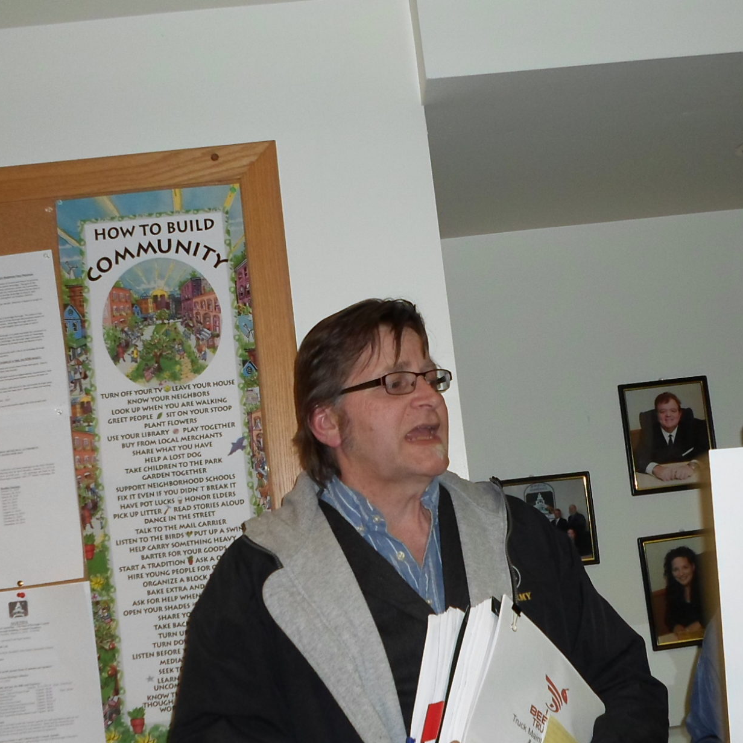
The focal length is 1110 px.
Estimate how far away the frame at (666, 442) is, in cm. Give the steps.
Edge pixels: (662, 379), (676, 490)
True size ≈ 28.0 cm
Size in pixels = √((676 - 662)² + (490 - 379)²) = 112 px
Distance from the camera = focal length × true size / size in pixels = 1110 × 28.0 / 112 = 277.5 cm
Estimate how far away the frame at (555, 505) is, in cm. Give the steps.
Edge pixels: (492, 481), (589, 481)
True size ≈ 24.1 cm
Size in pixels = 589 - 492 = 97 px
Distance from the camera = focal length × true size / size in pixels = 1110 × 24.1 / 97 = 275.8 cm
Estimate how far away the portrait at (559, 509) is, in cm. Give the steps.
Edge pixels: (491, 481), (590, 481)
True size ≈ 24.3 cm
Size in pixels = 590 - 491 = 99 px
Distance from the camera = focal length × true size / size in pixels = 1110 × 24.3 / 99 = 272.5 cm
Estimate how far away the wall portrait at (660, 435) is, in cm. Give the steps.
Edge pixels: (663, 379), (678, 490)
True size ≈ 28.1 cm
Size in pixels = √((678 - 663)² + (490 - 379)²) = 112 px
Distance from the camera = focal length × true size / size in pixels = 1110 × 28.1 / 112 = 278.5 cm
